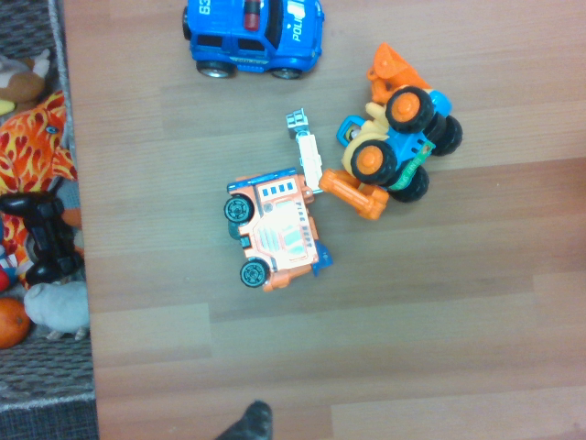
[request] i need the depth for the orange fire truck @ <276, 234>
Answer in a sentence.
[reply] That's 33.7 cm.
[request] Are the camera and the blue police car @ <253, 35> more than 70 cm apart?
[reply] no
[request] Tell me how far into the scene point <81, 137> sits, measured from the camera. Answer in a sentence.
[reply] Its depth is about 37.5 cm.
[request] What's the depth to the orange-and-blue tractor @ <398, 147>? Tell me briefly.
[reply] Looks like 30.9 cm.
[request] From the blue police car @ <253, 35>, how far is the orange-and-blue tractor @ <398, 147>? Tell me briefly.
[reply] About 10.5 cm, straight-line.
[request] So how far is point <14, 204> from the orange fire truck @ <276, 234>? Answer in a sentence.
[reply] They're about 41.7 cm apart.
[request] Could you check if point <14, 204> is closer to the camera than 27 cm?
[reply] no
